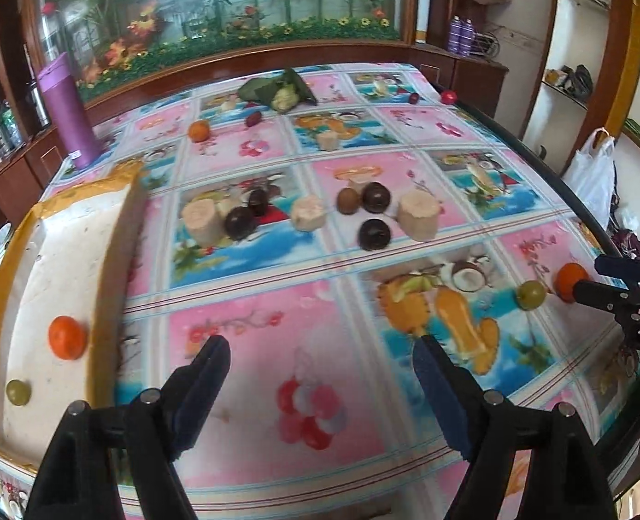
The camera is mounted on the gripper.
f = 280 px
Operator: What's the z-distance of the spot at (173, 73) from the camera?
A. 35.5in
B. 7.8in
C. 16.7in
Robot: A
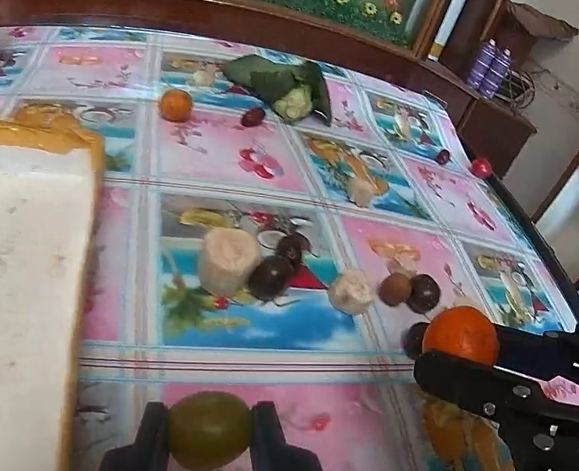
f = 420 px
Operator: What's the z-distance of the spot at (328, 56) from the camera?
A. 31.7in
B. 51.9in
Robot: B
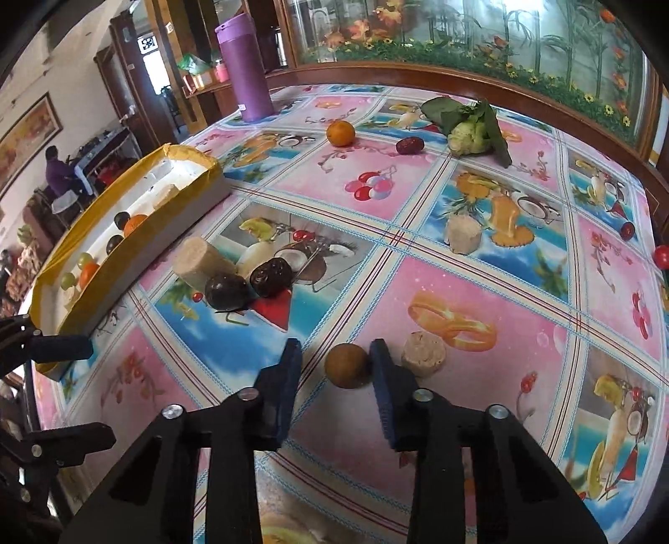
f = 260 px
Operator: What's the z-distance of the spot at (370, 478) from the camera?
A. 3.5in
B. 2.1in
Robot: A
